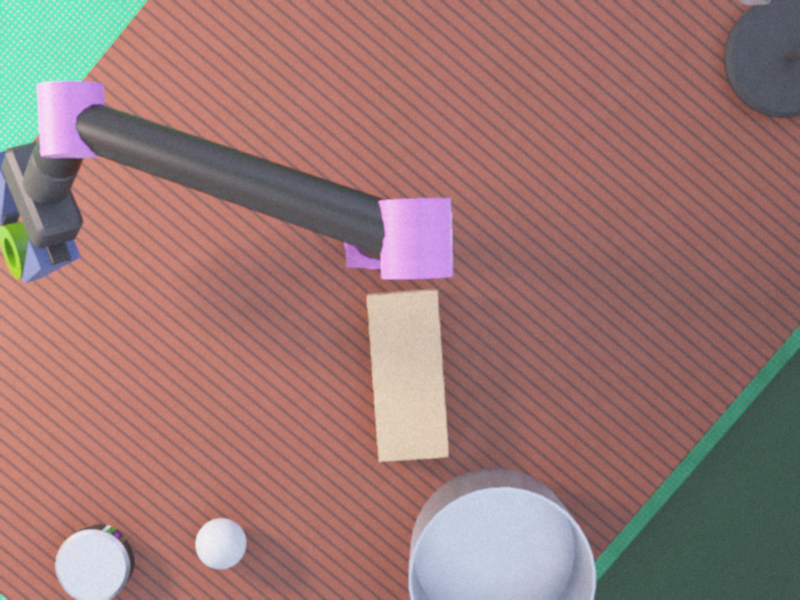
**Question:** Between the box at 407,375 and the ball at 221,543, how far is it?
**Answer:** 0.9 feet

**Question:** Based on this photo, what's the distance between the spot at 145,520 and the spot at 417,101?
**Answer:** 1.9 feet

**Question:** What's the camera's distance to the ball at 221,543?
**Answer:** 4.2 feet

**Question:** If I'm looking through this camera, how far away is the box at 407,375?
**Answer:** 4.2 feet

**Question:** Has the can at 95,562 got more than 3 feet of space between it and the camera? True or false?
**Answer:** true

